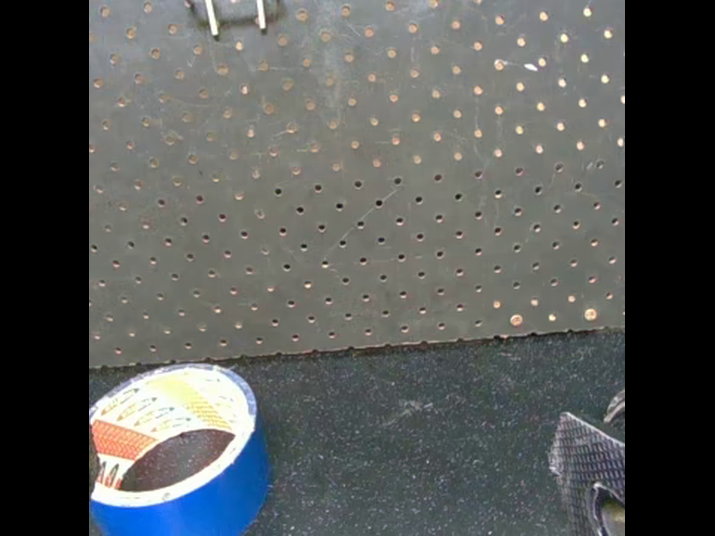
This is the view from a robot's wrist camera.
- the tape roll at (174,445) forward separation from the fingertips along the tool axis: 132 mm
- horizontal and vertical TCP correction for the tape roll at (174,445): Left by 92 mm and down by 155 mm
